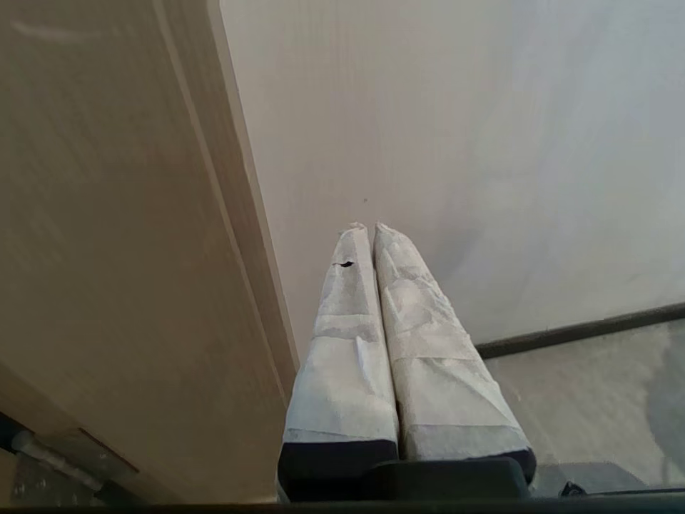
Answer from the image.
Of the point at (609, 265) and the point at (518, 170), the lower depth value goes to the point at (518, 170).
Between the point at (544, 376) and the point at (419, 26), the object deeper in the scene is the point at (544, 376).
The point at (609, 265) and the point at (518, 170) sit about 30.5 cm from each other.
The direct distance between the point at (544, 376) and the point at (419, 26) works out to 68.1 cm.
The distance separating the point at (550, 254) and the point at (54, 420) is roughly 60.1 cm.
